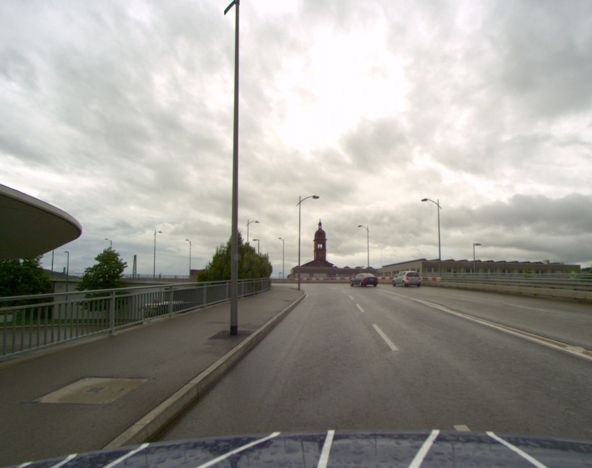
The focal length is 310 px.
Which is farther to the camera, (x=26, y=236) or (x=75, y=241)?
(x=75, y=241)

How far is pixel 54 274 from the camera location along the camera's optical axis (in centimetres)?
5558

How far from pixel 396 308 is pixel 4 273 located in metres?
52.3

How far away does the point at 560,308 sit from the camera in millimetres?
10868

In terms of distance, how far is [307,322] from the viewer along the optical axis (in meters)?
10.3

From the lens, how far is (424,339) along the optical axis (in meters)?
6.87

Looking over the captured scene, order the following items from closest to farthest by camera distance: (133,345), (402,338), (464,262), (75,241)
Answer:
(133,345), (402,338), (75,241), (464,262)

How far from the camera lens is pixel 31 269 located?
4841 centimetres

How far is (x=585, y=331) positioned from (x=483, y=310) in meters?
4.17

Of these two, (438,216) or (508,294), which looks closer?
(508,294)

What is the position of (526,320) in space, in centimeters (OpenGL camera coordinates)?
(737, -269, -878)

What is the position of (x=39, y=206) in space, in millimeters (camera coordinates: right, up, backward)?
(-8876, 855, -12307)

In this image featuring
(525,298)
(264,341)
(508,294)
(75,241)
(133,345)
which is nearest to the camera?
(133,345)

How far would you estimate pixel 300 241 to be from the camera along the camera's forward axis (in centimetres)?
2817

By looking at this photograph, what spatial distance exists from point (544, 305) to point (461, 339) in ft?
30.9

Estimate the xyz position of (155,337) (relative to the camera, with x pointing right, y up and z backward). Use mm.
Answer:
(-3225, -2432, -7446)

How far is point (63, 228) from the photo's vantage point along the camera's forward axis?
14.9 m

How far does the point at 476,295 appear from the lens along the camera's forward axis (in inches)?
693

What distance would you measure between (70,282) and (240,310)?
171ft

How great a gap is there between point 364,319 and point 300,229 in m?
18.4

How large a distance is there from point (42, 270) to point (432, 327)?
55555mm

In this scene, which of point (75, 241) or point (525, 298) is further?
point (75, 241)

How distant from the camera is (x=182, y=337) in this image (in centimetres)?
748
